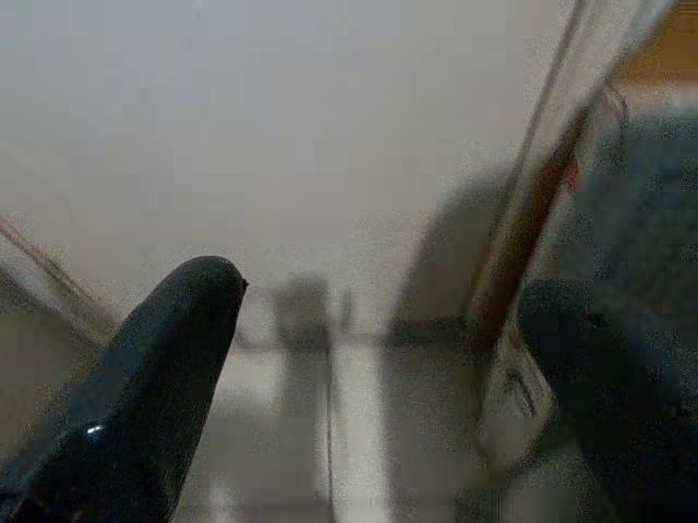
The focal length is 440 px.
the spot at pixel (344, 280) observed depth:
0.607 m
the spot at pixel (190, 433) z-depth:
0.075 m
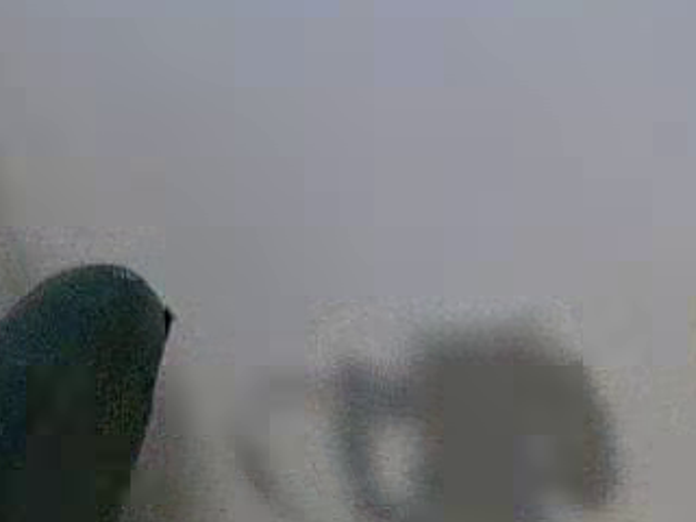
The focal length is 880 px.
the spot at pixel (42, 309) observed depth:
0.084 m
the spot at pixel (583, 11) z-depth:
0.201 m
